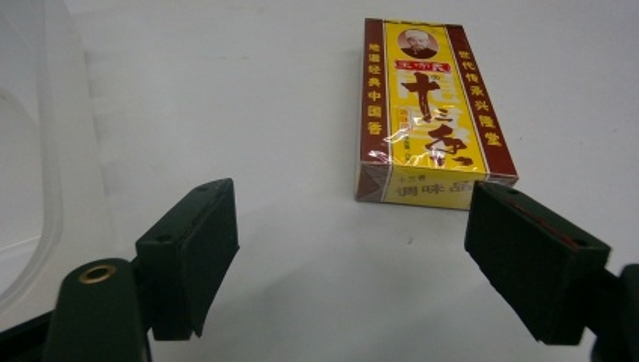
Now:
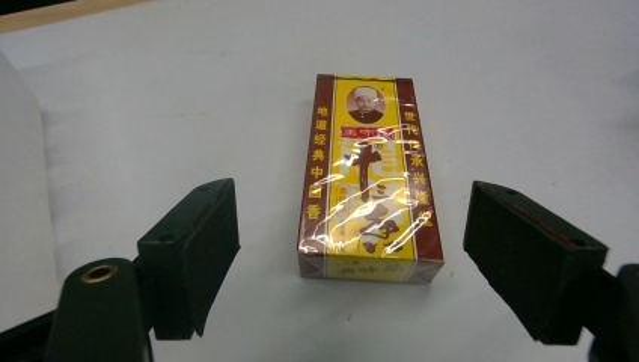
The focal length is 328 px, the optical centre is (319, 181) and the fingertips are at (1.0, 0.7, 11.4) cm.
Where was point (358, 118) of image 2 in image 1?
[412, 54]
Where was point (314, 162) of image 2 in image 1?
[370, 87]
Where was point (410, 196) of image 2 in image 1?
[474, 120]
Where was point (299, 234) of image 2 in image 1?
[361, 147]
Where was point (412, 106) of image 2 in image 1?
[465, 47]
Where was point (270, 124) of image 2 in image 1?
[315, 69]
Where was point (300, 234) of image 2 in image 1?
[362, 147]
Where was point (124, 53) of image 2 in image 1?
[164, 6]
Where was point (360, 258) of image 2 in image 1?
[428, 171]
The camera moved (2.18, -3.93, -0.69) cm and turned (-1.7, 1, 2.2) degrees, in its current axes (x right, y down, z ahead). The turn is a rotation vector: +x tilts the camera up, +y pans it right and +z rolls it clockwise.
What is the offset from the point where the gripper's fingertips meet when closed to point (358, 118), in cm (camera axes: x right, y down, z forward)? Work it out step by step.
In image 1: (412, 54)
Lens distortion: small
With the camera's turn undone = (412, 54) rotated by (1.7, -1, -2.2) degrees = (402, 40)
Shift in y = 40 − 118 = -78 px
Pixels from centre = 40 − 181 = -141 px
Depth = (focal length × move down − pixels from centre × move ahead) ÷ shift = (328 × (-3.93) − (-141) × (-0.69)) ÷ (-78) = (-1289.04 − 97.29) ÷ (-78) = -1386.33 ÷ (-78) = 17.8 cm
Right of the camera = (x − centre x) × depth ÷ focal length = (358 − 319) × 17.8 ÷ 328 = 2.1 cm
Down from the camera = (y − centre y) × depth ÷ focal length = (118 − 181) × 17.8 ÷ 328 = -3.4 cm
Offset = (right, down, depth) − fingertips = (2.1, -3.4, 17.8) − (1.0, 0.7, 11.4) = (1.1, -4.1, 6.4) cm
Between the fingers? no
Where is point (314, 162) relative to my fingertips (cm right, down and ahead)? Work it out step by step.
In image 1: (370, 87)
Lens distortion: small
With the camera's turn undone = (370, 87) rotated by (1.7, -1, -2.2) degrees = (361, 75)
Shift in y = 75 − 162 = -87 px
Pixels from centre = 75 − 181 = -106 px
Depth = (focal length × move down − pixels from centre × move ahead) ÷ shift = (328 × (-3.93) − (-106) × (-0.69)) ÷ (-87) = (-1289.04 − 73.14) ÷ (-87) = -1362.18 ÷ (-87) = 15.7 cm
Right of the camera = (x − centre x) × depth ÷ focal length = (314 − 319) × 15.7 ÷ 328 = -0.2 cm
Down from the camera = (y − centre y) × depth ÷ focal length = (162 − 181) × 15.7 ÷ 328 = -0.9 cm
Offset = (right, down, depth) − fingertips = (-0.2, -0.9, 15.7) − (1.0, 0.7, 11.4) = (-1.2, -1.6, 4.3) cm
Between the fingers? no
